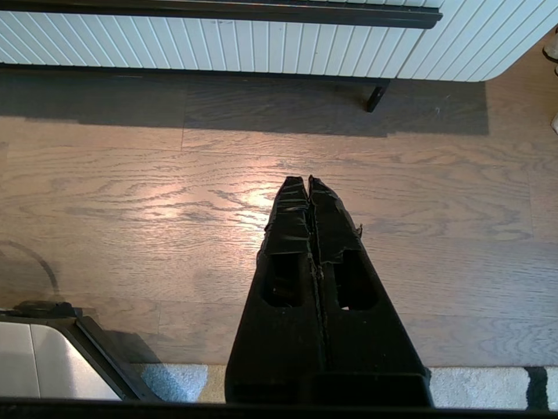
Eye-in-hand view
- What's the depth to point 414,165? Reply in plain English.
- The photo places point 414,165 at a depth of 0.666 m.
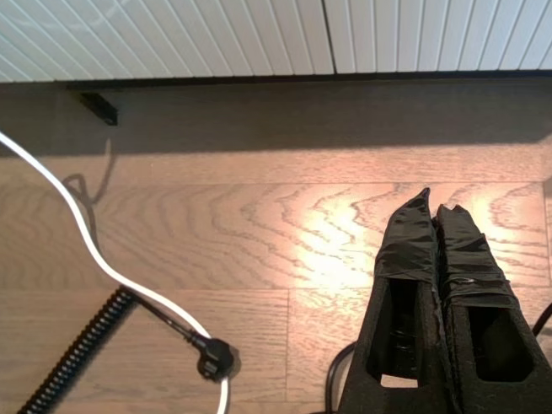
- What's the depth to point 340,196? Reply in plain English.
- The photo places point 340,196 at a depth of 0.673 m.
